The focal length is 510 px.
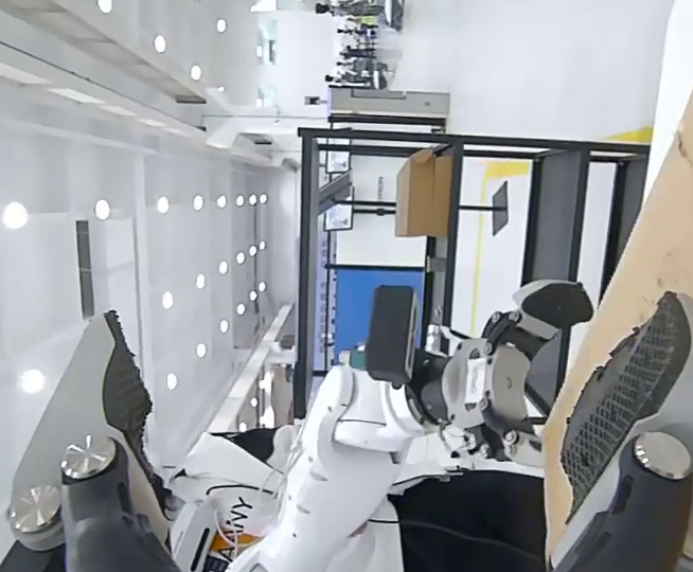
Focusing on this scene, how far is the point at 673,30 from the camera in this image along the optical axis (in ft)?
1.47

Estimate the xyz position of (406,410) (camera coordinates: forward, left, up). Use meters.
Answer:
(0.450, -0.045, -0.113)

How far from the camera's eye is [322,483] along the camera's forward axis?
49.7 cm

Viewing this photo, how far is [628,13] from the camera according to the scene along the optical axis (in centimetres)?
171.8

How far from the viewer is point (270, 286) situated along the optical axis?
6587 mm

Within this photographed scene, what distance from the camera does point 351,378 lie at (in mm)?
506

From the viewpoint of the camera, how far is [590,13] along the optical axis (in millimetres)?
1998

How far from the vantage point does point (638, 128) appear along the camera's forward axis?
5.476 feet

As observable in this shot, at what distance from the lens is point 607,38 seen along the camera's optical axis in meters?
1.87

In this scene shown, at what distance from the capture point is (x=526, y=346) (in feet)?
1.26
